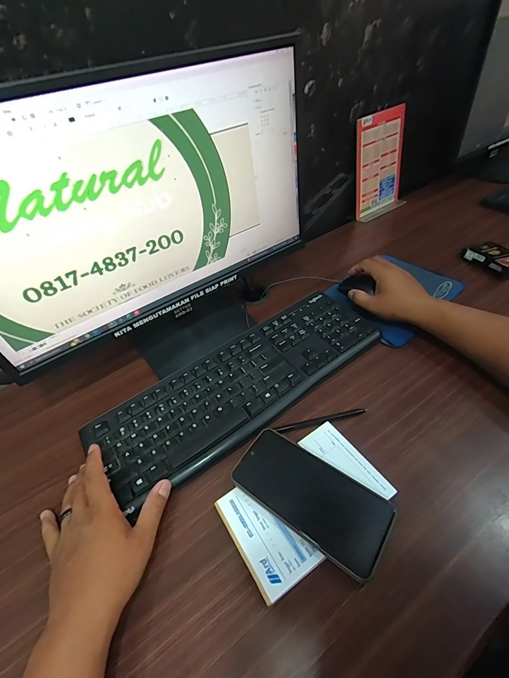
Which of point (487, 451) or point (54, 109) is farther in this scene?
point (487, 451)

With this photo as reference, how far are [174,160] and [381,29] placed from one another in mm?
529

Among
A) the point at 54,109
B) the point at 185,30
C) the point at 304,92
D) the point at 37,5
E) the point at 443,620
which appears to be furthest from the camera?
the point at 304,92

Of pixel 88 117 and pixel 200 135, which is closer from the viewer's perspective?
pixel 88 117

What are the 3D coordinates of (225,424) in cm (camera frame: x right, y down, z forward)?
(-3.7, 11.1, 40.1)

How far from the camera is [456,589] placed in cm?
27.8

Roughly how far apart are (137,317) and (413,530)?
1.409 ft

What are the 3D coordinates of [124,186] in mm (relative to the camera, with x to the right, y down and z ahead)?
(-153, -180, 367)

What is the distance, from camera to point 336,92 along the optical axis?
23.47 inches

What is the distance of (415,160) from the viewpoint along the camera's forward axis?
35.21 inches

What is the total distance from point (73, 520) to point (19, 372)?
8.14 inches

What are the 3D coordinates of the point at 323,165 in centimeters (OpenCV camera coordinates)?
(14.9, -37.7, 67.6)

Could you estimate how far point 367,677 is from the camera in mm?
250

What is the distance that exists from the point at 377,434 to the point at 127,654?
32.6cm

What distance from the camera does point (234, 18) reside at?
441 mm

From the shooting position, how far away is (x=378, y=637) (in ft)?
0.87

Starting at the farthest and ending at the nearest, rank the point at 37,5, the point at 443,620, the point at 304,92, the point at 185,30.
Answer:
the point at 304,92, the point at 185,30, the point at 37,5, the point at 443,620

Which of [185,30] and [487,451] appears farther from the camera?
[185,30]

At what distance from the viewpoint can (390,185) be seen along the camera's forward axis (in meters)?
0.78

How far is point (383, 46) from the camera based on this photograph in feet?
1.97

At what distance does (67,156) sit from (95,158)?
1.06 inches

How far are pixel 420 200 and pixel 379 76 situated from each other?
312 mm

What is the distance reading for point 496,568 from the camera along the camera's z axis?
0.28 meters
